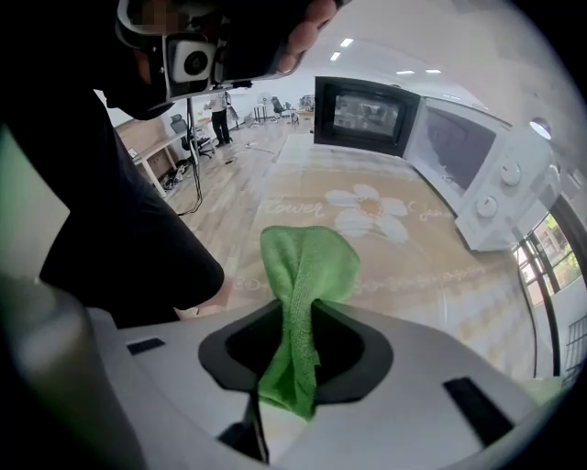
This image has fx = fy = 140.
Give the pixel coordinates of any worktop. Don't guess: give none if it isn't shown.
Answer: x=414, y=267
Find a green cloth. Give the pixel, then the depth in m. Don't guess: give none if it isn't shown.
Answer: x=308, y=262, 0.11 m
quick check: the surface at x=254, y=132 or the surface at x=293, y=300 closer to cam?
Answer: Going with the surface at x=293, y=300.
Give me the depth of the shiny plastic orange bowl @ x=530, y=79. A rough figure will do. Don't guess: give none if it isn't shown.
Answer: none
